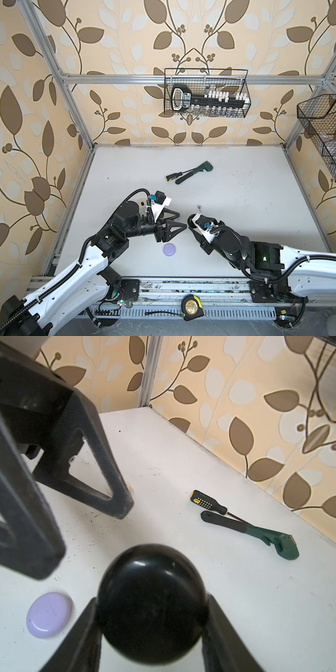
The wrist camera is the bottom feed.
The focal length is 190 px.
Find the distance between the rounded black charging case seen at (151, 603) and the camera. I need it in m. Roughly 0.079 meters from the viewpoint.
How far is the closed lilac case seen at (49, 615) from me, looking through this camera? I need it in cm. It's 23.8 centimeters away.
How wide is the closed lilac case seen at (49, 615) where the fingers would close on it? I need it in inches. I'd say 2.0 inches.
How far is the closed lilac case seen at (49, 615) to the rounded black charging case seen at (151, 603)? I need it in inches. About 8.9 inches apart.
